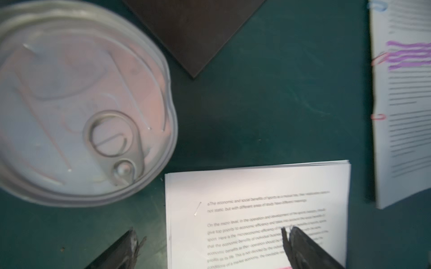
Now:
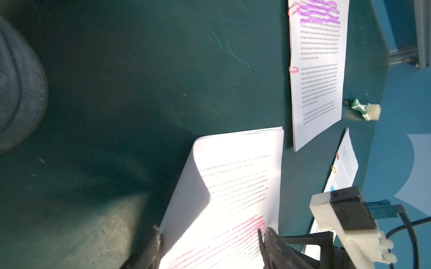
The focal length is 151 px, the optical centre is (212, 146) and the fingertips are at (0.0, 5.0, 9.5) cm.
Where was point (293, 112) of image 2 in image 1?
[376, 162]
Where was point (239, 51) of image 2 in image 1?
[314, 102]
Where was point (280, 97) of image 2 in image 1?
[359, 144]
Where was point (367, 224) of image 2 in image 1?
out of view
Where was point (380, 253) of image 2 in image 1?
out of view
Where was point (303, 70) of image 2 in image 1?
[393, 116]
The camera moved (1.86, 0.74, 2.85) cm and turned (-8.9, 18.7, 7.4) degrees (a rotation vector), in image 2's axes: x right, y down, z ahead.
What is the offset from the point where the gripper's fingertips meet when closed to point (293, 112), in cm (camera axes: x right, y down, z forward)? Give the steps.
Match in image 1: (376, 162)
Lens distortion: small, but non-square pixels can throw off triangulation
Depth ≈ 21.7 cm
Right of the camera ≈ 11.6 cm
Down from the camera ≈ -4.6 cm
From the fingertips = (right, down, depth) - fingertips = (11.6, -4.6, 21.7) - (0.0, 5.0, 9.5) = (11.6, -9.6, 12.2) cm
Between the fingers? no
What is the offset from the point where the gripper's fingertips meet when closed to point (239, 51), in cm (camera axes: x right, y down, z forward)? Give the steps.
Match in image 1: (314, 102)
Lens distortion: small, but non-square pixels can throw off triangulation
Depth ≈ 15.2 cm
Right of the camera ≈ 2.7 cm
Down from the camera ≈ -9.0 cm
From the fingertips = (right, down, depth) - fingertips = (2.7, -9.0, 15.2) - (0.0, 5.0, 9.5) = (2.7, -14.0, 5.7) cm
Between the fingers? no
